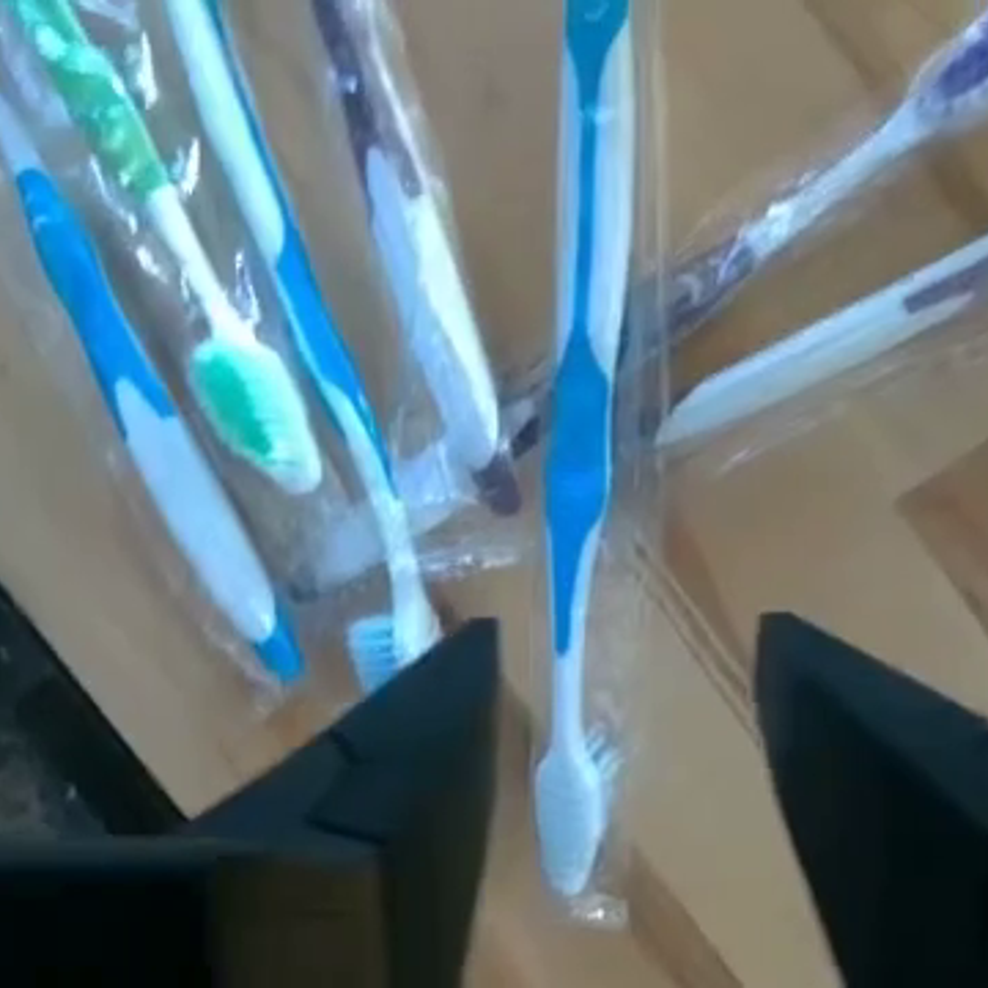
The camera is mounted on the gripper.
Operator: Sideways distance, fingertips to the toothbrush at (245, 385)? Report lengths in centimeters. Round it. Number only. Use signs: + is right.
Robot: -7
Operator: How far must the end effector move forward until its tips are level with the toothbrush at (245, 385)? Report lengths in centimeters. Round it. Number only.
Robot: 6
